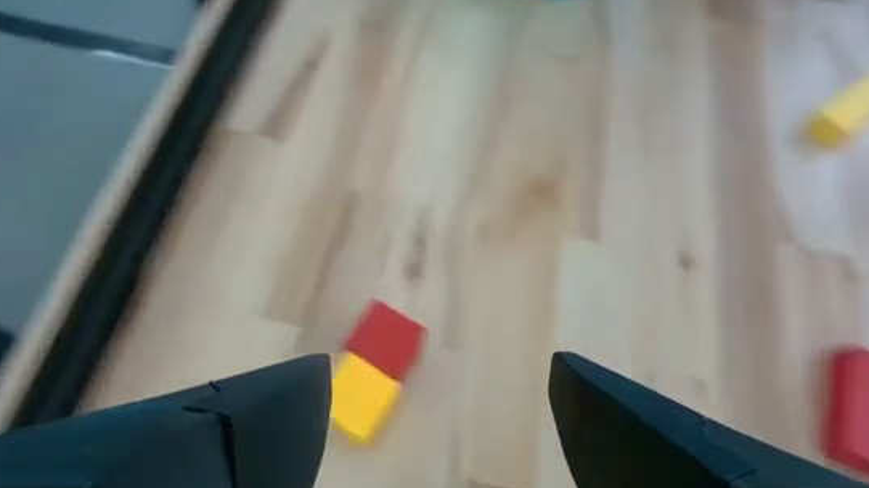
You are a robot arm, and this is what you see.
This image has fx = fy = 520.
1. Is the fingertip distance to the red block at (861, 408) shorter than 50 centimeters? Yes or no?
Yes.
